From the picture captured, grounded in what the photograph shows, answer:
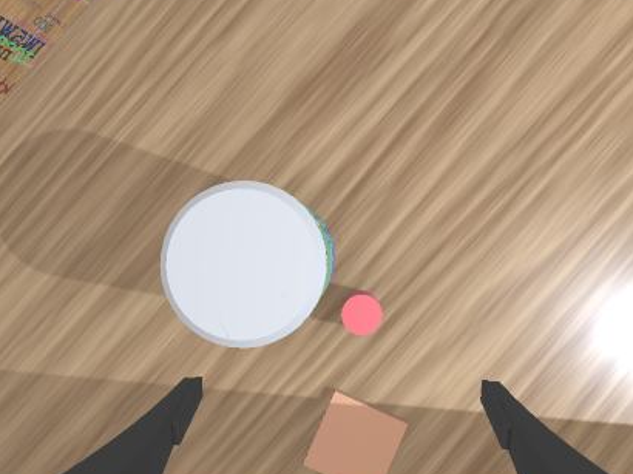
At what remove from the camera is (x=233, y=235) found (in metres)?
0.245

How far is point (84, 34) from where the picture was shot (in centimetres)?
36.4

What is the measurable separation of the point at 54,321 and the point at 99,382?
4.8 cm

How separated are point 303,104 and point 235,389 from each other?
0.608 feet

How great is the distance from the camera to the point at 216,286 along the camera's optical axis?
0.806 ft

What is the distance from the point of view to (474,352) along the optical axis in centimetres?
34.6

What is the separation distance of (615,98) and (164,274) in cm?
29.0

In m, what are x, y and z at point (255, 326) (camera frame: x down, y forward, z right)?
(0.039, 0.244, -0.026)

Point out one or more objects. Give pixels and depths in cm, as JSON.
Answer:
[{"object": "tile", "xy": [355, 442], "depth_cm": 34.3}, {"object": "cylinder", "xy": [362, 312], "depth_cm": 32.3}, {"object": "can", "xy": [246, 263], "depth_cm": 24.5}]

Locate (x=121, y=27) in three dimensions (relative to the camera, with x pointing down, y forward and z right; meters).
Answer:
(-0.135, 0.363, -0.125)

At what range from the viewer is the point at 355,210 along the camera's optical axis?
0.352 m

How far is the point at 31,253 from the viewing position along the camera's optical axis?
365 mm

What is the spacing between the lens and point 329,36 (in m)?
0.353

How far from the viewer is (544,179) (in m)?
0.344
